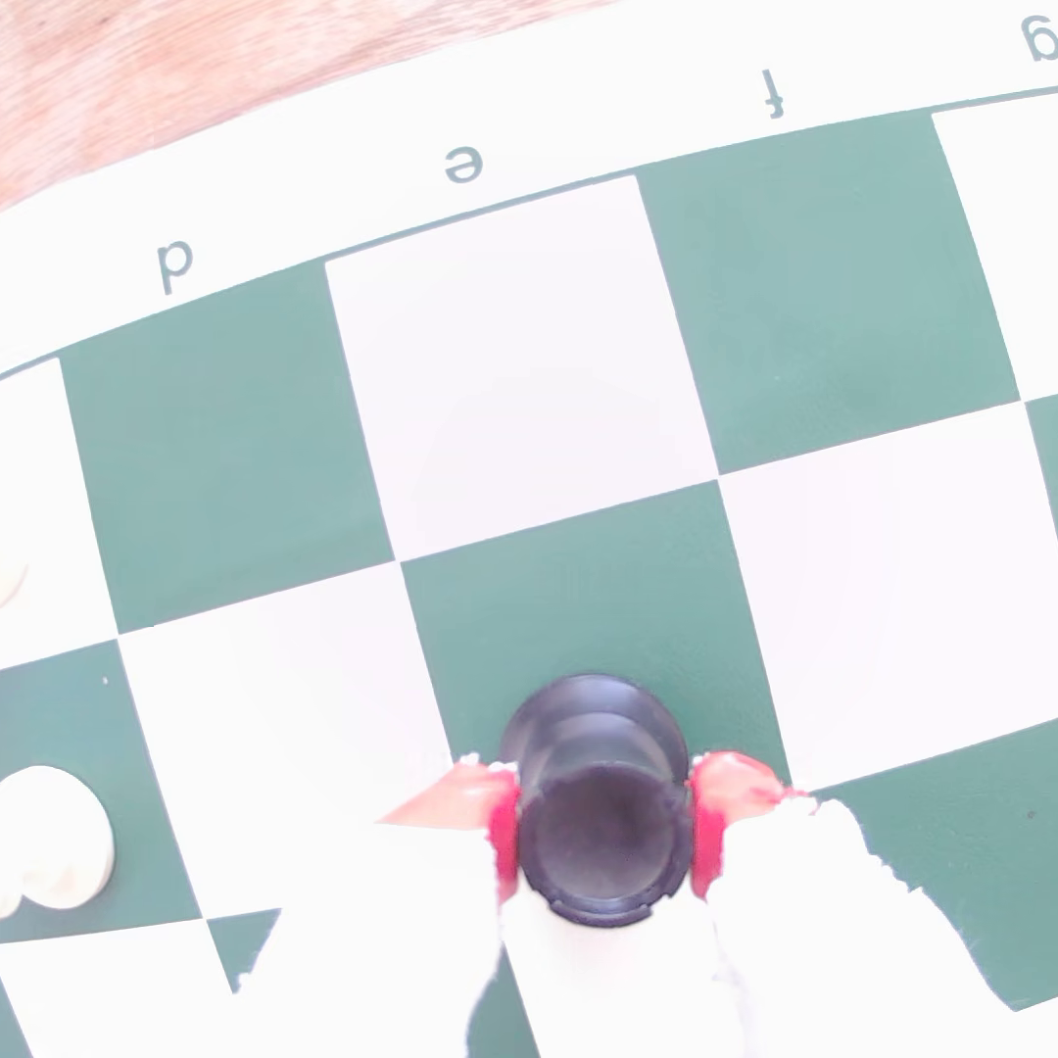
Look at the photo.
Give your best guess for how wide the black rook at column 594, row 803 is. about 1.6 centimetres
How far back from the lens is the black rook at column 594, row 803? about 11.0 centimetres
